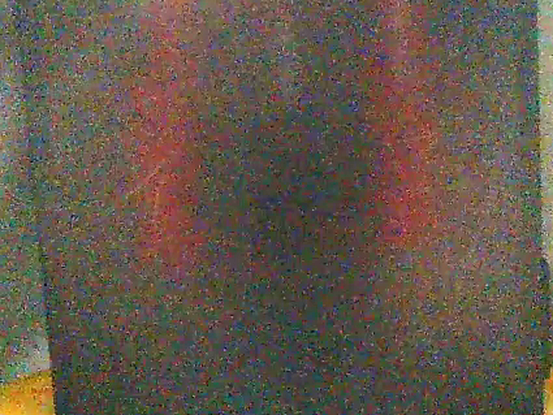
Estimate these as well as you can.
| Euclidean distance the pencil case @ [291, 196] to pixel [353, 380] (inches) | 1.0 |
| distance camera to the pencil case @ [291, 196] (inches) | 2.4 |
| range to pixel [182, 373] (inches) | 2.6 |
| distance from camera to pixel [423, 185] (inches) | 2.4 |
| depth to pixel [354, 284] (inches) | 2.4 |
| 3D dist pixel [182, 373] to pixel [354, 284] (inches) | 1.0 |
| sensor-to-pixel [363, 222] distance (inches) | 2.4 |
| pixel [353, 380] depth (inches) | 2.5 |
